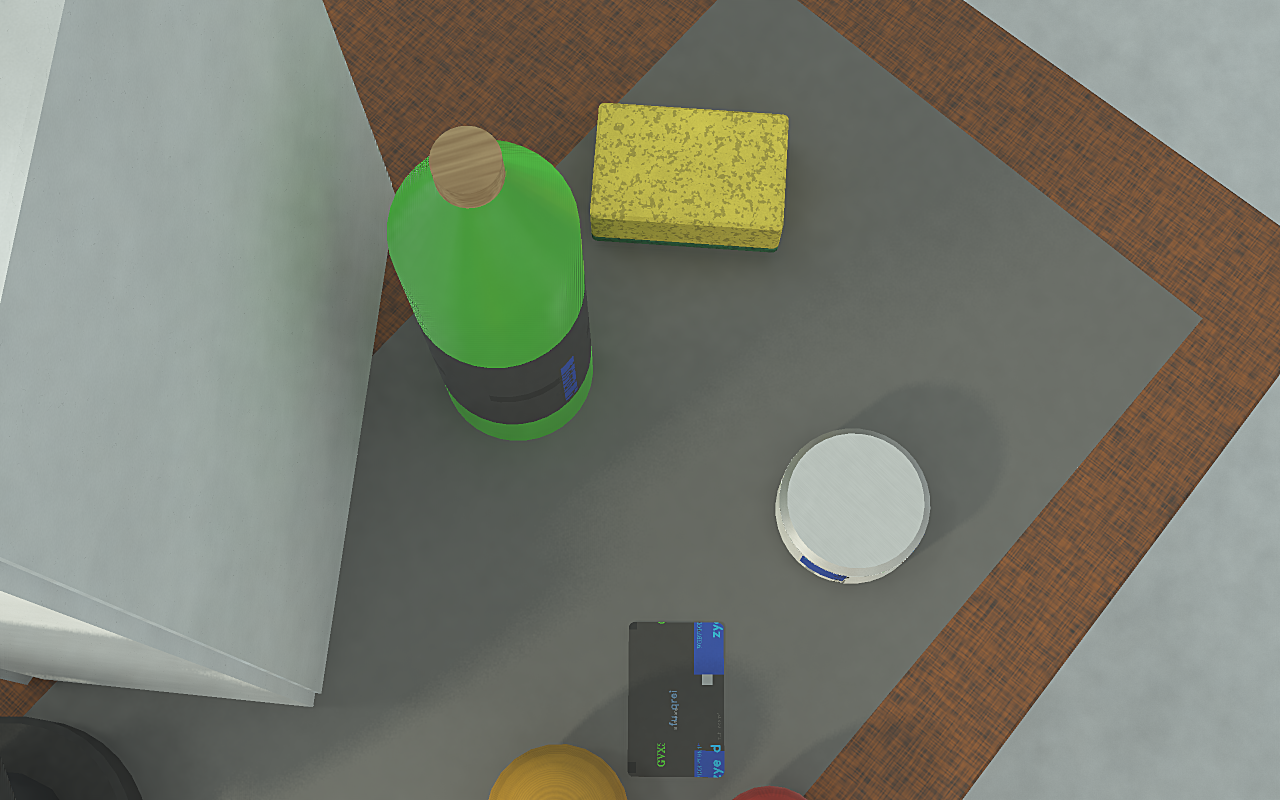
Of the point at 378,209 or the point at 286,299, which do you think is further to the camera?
the point at 378,209

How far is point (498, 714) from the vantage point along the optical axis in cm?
90.7

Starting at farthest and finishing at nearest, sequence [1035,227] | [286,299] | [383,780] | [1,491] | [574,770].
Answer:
1. [1035,227]
2. [383,780]
3. [574,770]
4. [286,299]
5. [1,491]

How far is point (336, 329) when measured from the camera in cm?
85.6

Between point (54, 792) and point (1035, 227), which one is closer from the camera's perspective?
point (54, 792)

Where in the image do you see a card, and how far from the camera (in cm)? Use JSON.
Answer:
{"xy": [676, 699], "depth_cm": 90.9}

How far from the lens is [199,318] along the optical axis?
24.14 inches

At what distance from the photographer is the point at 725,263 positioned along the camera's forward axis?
3.203 ft

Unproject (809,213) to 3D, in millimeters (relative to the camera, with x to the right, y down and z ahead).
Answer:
(104, -114, 985)

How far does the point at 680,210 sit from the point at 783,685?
0.918 feet

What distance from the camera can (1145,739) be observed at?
60.05 inches

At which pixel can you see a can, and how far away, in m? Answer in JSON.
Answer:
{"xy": [852, 505], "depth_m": 0.903}

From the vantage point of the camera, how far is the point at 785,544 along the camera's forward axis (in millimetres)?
926

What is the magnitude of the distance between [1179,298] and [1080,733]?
677mm

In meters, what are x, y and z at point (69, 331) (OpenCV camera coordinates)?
(-0.172, -0.021, 0.485)

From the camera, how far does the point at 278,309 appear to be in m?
0.730

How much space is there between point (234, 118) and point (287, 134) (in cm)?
8.3

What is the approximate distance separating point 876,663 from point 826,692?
0.033 metres

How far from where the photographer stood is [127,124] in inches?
20.33
